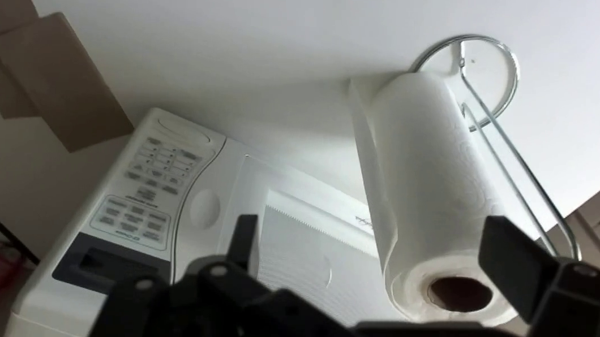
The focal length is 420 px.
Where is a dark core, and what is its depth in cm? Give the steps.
Pixel: (459, 293)
Opposite edges: (431, 294), (492, 294)
Apparent size = 492 − 431 = 61 px
Actual size ≈ 4.2 cm
Depth = focal length × actual size / apparent size = 420 × 4.2 / 61 = 28.9 cm
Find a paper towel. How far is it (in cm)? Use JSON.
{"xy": [429, 168], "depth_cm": 34.2}
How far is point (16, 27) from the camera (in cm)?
47.6
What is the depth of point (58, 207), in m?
0.64
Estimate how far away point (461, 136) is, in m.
0.38
